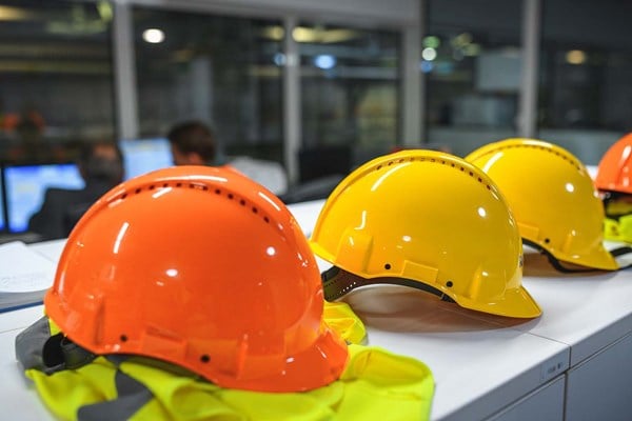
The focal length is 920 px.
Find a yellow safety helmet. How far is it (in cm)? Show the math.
Position in the image: (425, 232)
Opposite edges: (326, 202), (521, 263)
Size in the image = √((521 - 326)² + (263 - 202)²) = 204 px
Physical size ≈ 23.4 cm
Distance from the camera = focal length × physical size / size in the image = 920 × 23.4 / 204 = 105.5 cm
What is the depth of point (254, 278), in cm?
89.0
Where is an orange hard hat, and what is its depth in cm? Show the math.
Position in the image: (198, 282)
Opposite edges: (70, 236), (346, 345)
Size in the image = √((346 - 70)² + (345 - 236)²) = 297 px
Physical size ≈ 28.8 cm
Distance from the camera = focal length × physical size / size in the image = 920 × 28.8 / 297 = 89.2 cm
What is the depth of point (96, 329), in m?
0.885
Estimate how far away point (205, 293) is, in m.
0.877
